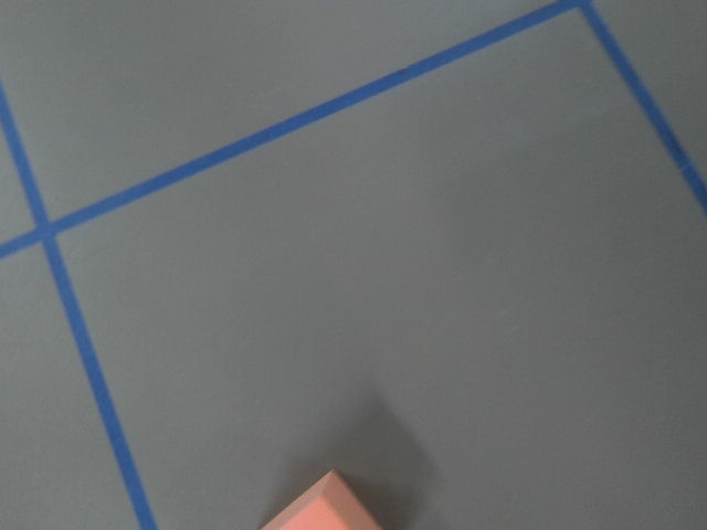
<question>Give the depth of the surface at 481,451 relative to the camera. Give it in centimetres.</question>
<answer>30.6 cm</answer>
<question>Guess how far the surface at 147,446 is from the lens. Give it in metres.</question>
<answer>0.315 m</answer>
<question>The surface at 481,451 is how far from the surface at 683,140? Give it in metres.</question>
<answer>0.238 m</answer>
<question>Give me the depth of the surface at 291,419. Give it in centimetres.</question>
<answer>31.4 cm</answer>
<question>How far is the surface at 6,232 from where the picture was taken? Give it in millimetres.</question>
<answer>343 mm</answer>
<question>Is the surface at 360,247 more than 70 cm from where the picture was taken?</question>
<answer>no</answer>
